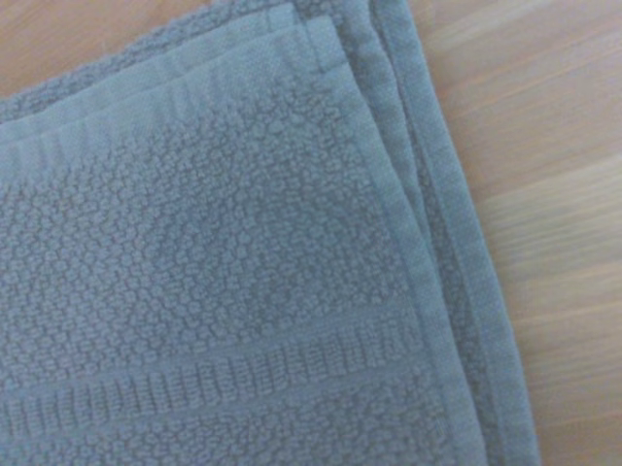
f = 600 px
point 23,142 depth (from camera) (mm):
198
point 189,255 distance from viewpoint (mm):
196
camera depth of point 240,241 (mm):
176
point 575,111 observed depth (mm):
168
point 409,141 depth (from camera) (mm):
168
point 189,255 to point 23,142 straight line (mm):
66
